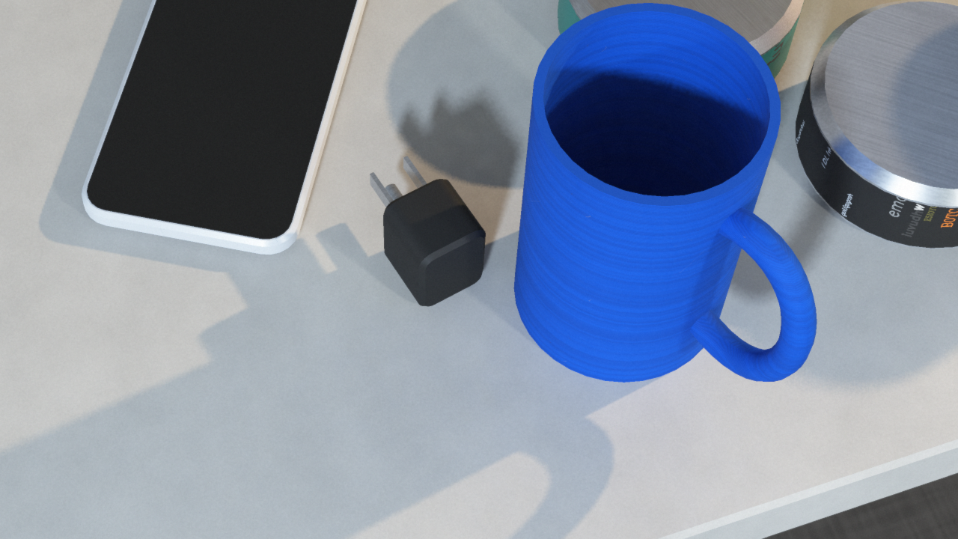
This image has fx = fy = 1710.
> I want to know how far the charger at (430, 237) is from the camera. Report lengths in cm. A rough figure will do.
It's about 54 cm away.
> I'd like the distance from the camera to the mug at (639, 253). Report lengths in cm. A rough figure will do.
It's roughly 48 cm from the lens.
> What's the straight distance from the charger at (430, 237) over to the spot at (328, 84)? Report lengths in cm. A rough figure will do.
My estimate is 9 cm.
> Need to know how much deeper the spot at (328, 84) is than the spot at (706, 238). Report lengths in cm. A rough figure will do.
Something like 12 cm.
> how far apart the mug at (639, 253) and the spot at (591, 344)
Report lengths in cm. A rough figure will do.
approx 6 cm
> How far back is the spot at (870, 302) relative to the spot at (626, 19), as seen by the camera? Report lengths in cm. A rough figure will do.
Around 7 cm, I think.
